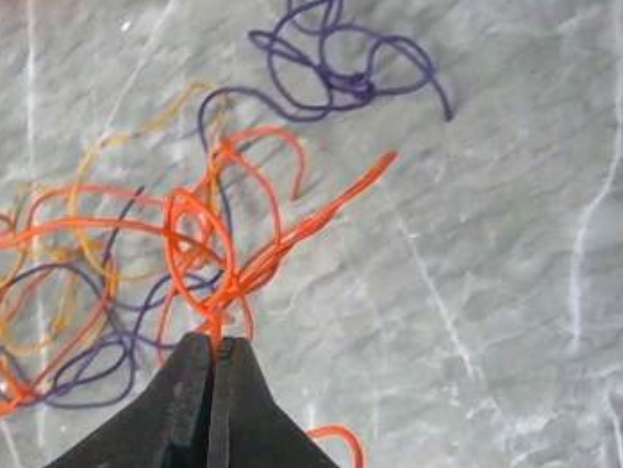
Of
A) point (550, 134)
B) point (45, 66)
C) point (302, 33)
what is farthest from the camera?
point (45, 66)

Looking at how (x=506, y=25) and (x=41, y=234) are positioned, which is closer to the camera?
(x=506, y=25)

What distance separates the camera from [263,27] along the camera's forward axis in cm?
28.6

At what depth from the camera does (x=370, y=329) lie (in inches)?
10.99

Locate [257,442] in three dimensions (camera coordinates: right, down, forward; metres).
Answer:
(-0.006, 0.024, 0.090)

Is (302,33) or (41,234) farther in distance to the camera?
(41,234)

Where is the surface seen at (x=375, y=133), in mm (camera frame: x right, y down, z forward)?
(22, -35, 274)

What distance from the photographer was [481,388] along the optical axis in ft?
0.876

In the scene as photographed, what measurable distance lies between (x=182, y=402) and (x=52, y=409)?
0.838 ft

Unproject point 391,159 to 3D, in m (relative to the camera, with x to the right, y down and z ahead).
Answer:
(0.027, -0.026, 0.273)

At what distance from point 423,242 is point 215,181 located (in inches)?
3.27

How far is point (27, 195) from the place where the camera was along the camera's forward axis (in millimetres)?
329

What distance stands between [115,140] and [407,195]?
12.3 centimetres

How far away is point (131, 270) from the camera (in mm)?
313

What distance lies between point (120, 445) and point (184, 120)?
0.226m

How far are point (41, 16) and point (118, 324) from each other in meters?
0.134

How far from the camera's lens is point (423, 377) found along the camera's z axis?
10.77 inches

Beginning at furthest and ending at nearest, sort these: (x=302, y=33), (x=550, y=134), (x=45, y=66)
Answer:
(x=45, y=66), (x=302, y=33), (x=550, y=134)

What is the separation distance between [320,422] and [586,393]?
0.093 meters

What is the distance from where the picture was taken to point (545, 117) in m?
0.255

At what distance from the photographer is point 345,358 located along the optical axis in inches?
11.14

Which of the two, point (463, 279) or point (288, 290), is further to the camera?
point (288, 290)

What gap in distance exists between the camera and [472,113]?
0.263 meters
